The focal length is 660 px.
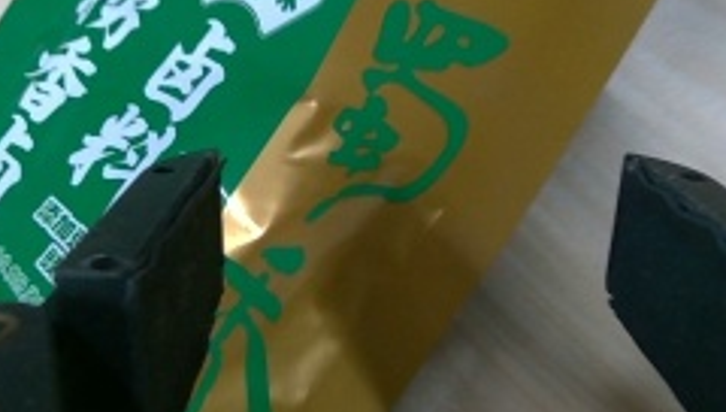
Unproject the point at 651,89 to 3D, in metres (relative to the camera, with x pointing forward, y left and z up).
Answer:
(0.138, -0.061, 0.025)

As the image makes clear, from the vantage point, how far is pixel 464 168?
11.4cm

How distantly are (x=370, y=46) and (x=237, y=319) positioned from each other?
0.058 meters

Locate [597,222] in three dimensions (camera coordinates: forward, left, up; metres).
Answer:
(0.140, -0.049, -0.003)

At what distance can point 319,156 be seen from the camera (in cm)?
12.9

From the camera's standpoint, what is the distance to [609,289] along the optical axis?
0.099 m

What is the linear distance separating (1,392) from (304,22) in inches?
3.98

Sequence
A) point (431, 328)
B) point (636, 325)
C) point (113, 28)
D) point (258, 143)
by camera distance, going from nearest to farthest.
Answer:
point (636, 325) → point (431, 328) → point (258, 143) → point (113, 28)

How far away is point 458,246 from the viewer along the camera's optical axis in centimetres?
11.2

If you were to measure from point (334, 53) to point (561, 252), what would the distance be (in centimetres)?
6.4

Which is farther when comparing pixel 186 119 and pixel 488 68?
pixel 186 119

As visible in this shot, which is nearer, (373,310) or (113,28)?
(373,310)

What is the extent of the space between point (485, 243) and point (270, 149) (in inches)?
1.95

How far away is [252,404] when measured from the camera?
119mm

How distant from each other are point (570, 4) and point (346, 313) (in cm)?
6.6

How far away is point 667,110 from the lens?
0.137m

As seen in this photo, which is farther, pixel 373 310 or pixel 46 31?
pixel 46 31

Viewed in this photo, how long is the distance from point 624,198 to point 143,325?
6.6 cm

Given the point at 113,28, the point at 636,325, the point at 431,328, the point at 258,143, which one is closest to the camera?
the point at 636,325

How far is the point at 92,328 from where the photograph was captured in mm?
67

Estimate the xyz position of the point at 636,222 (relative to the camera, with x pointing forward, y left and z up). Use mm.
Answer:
(91, -37, -2)

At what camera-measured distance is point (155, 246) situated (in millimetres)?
71

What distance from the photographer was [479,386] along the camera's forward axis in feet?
0.472
